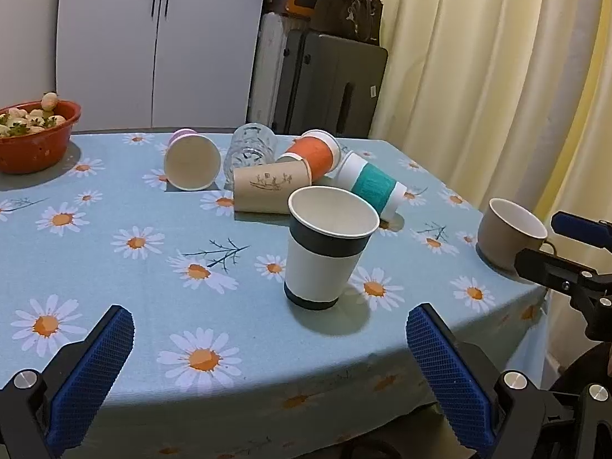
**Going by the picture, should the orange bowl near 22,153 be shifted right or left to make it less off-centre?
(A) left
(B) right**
B

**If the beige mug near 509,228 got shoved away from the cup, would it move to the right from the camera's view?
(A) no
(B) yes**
B

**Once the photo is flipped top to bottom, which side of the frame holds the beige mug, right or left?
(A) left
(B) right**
B

